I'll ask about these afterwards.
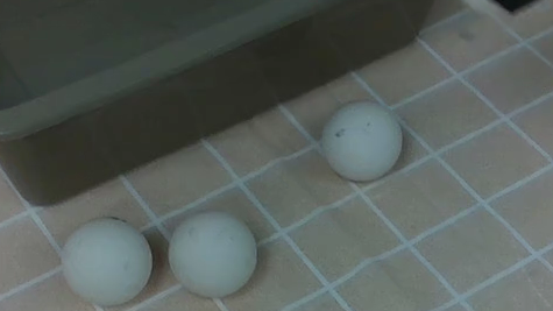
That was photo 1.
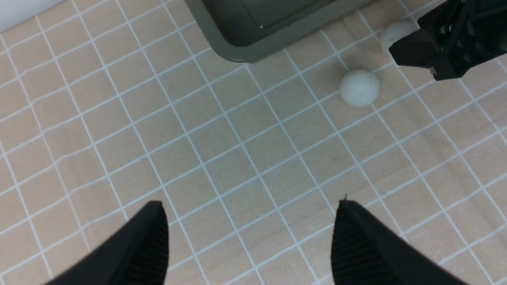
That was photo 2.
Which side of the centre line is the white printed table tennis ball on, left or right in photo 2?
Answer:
right
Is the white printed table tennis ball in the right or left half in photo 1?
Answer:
left
